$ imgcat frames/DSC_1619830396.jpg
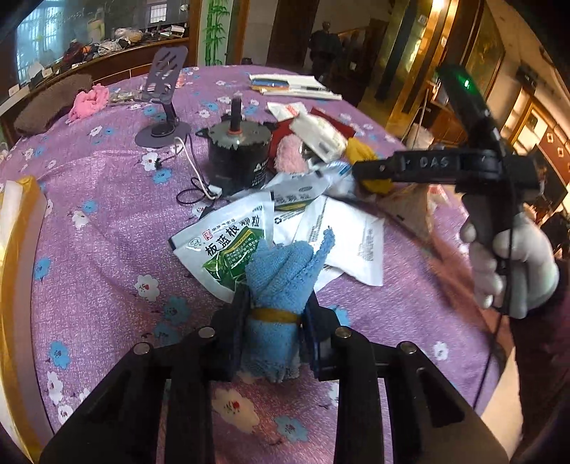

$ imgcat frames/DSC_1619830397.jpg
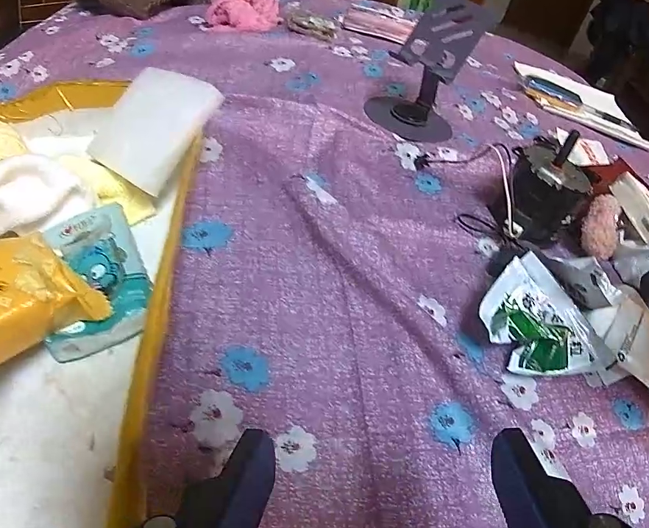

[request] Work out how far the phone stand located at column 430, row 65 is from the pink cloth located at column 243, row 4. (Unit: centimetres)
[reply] 26.5 cm
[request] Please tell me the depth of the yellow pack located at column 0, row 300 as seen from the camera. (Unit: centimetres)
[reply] 14.8 cm
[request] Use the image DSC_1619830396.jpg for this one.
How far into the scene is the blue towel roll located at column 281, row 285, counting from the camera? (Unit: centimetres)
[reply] 9.9 cm
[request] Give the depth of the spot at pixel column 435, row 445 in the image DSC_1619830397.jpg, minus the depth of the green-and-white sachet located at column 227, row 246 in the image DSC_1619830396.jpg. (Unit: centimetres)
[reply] 3.4 cm
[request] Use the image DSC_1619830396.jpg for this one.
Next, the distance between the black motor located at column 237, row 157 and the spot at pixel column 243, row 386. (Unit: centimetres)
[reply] 16.3 cm
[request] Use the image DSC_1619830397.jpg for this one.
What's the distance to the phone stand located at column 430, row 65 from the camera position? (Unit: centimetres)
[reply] 34.3 cm
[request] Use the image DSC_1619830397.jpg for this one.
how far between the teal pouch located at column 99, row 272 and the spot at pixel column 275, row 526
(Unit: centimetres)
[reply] 13.0 cm
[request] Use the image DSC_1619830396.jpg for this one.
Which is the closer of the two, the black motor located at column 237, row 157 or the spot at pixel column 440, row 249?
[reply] The black motor located at column 237, row 157
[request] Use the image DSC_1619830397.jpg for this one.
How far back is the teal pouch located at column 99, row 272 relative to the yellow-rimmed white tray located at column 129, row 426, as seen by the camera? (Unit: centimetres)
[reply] 6.6 cm
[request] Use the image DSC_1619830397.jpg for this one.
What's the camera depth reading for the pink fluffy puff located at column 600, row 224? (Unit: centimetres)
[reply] 27.4 cm
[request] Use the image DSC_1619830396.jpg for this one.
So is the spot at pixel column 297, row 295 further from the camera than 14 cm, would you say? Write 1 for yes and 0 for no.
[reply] 0
